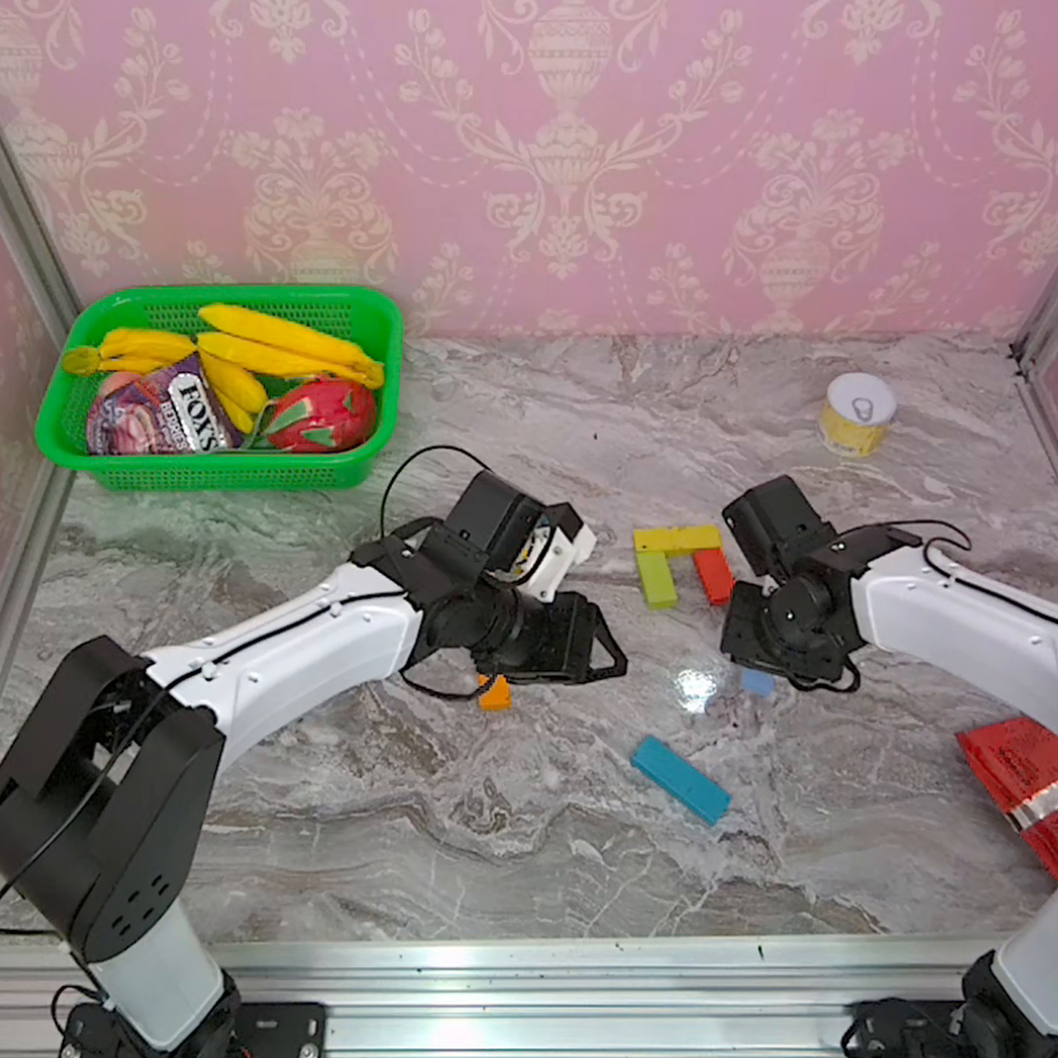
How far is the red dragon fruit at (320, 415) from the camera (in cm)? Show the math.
Actual size ≈ 12.6 cm
Opposite edges: (261, 415), (380, 415)
Size in the image = 380 − 261 = 119 px
Focal length ≈ 990 px
Distance from the camera = focal length × actual size ÷ size in the image = 990 × 12.6 ÷ 119 = 104.8 cm
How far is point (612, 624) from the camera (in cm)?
99.3
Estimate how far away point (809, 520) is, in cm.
75.4
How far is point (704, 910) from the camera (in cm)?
82.3
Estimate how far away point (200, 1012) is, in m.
0.637
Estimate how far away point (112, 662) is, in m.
0.489
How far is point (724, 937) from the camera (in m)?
0.818
